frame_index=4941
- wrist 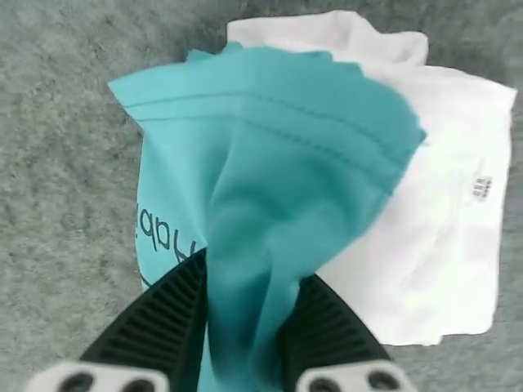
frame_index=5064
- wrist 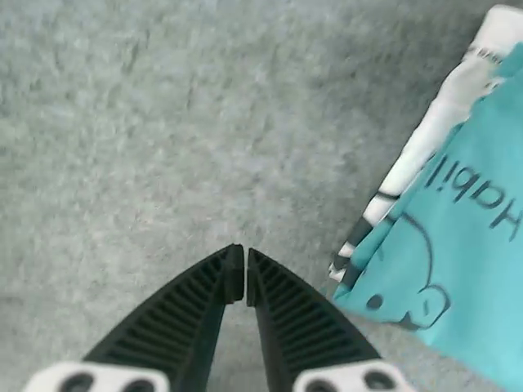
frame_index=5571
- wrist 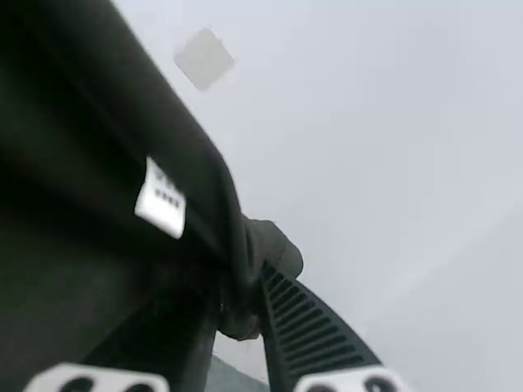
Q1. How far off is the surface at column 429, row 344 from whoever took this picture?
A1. 68.8 cm or so.

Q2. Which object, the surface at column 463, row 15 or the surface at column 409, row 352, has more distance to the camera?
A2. the surface at column 409, row 352

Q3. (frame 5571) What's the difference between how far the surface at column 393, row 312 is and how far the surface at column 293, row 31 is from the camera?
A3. 14.5 cm.

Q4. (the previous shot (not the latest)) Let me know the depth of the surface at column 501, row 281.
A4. Its depth is about 20.1 cm.

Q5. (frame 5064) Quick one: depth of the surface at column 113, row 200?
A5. Its depth is about 22.4 cm.

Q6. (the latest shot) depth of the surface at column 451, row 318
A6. Maybe 67.1 cm.

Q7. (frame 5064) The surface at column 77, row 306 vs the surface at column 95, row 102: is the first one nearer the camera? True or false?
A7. False

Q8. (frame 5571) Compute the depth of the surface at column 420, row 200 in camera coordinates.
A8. Close to 61.3 cm.

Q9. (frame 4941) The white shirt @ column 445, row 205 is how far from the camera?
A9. The camera is 19.8 cm from the white shirt @ column 445, row 205.

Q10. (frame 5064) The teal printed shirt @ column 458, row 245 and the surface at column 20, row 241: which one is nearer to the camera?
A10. That's the teal printed shirt @ column 458, row 245.

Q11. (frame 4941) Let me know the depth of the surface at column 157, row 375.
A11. It's 7.4 cm away.

